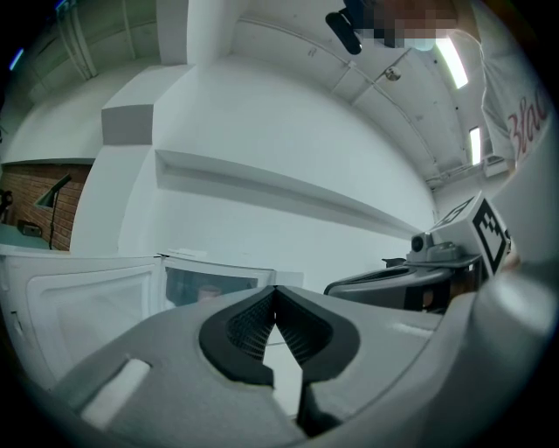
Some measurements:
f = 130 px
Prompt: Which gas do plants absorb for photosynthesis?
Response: Carbon dioxide

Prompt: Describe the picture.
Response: A fisheye view past a gripper's dark ridged fingers shows a tall white room with an open white door or lid on the left, a grey object and a black-and-white patterned marker on the right, and a partly visible person at the upper right.

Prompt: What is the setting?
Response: It is an indoor room with white walls, a high ceiling and bright overhead light fixtures.

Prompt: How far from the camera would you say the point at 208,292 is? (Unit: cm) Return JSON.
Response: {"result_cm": 38.8}

